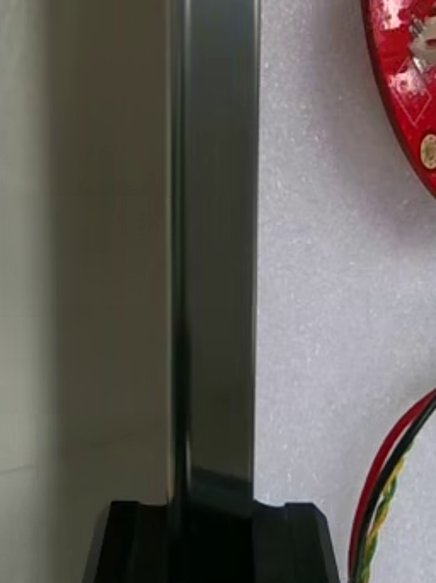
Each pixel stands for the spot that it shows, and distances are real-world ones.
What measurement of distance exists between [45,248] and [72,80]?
1.27 inches

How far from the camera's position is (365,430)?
18.4cm

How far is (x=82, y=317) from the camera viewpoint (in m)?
0.137

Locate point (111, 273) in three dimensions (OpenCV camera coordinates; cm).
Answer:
(-2.2, -0.4, 13.7)

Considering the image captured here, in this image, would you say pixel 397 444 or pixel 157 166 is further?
pixel 397 444

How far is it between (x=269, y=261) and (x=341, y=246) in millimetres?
21

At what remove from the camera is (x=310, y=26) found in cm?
14.8

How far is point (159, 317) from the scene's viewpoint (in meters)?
0.144

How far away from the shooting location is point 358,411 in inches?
7.12

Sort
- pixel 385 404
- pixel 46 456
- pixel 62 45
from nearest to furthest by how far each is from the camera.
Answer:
pixel 62 45 → pixel 46 456 → pixel 385 404

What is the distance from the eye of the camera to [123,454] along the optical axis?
0.492 ft

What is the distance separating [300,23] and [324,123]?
0.024m

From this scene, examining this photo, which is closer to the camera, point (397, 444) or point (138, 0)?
point (138, 0)

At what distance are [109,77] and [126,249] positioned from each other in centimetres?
3.5

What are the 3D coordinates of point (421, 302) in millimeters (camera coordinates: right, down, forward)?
(55, 3, 185)

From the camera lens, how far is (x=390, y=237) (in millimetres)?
174

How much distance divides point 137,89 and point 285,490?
104 millimetres

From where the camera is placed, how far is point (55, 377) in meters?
0.138

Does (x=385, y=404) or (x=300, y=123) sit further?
(x=385, y=404)

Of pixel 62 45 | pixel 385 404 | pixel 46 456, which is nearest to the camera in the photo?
pixel 62 45

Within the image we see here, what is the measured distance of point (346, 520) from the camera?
0.188 metres

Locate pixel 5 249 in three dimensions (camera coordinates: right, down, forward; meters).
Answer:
(-0.040, -0.008, 0.126)
